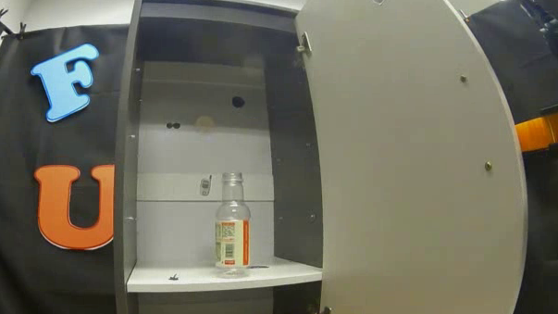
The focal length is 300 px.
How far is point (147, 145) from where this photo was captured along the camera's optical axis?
643 millimetres

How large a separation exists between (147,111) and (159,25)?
0.832 ft

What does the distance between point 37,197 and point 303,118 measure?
766 mm

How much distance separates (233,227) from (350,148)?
0.767 feet

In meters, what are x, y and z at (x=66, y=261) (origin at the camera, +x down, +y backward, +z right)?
(0.326, -0.622, -0.588)

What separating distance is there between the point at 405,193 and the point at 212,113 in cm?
52.6

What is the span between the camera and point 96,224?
0.69m

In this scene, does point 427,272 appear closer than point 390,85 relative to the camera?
Yes

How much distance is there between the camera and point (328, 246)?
493 millimetres

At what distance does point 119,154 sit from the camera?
0.36 meters

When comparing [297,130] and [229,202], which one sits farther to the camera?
[297,130]

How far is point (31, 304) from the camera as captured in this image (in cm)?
53.7

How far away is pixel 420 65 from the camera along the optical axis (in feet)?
1.08

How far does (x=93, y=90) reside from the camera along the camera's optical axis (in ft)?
2.67

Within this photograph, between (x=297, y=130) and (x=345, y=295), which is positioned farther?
(x=297, y=130)

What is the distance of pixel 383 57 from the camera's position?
1.274ft

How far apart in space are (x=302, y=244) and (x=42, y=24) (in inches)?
67.74

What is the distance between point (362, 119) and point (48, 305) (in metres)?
0.96

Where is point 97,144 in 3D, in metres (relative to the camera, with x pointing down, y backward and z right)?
(-0.056, -0.763, -0.532)

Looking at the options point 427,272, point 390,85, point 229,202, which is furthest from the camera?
point 229,202

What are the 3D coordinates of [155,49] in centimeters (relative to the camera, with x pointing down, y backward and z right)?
(-30.2, -62.1, -27.3)

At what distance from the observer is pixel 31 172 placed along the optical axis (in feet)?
2.13

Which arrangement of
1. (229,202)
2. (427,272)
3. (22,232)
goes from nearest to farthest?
(427,272) → (229,202) → (22,232)
